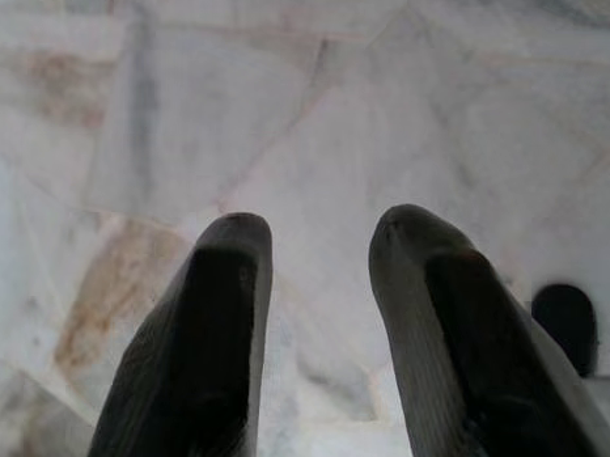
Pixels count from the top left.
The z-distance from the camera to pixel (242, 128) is 30.9 in.
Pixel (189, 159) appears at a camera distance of 32.0 in.
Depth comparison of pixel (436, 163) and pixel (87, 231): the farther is pixel (87, 231).
